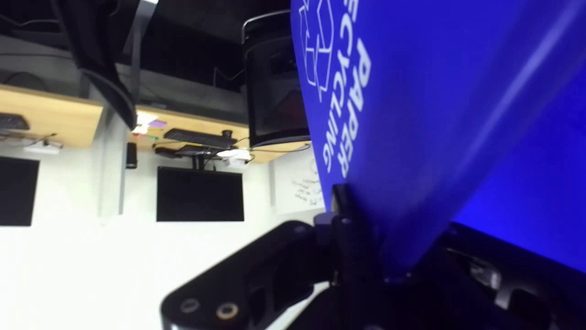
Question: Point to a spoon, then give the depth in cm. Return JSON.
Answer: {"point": null, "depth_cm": null}

Question: Locate a brass-ringed fastener with one point. Return JSON.
Answer: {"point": [226, 310]}

Question: Is the surface at (208,307) further back in the scene than the surface at (301,207)? Return JSON.
Answer: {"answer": false}

Question: I want the one farther from the camera, the surface at (203,31) or the surface at (461,272). Return JSON.
Answer: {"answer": "surface at (203,31)"}

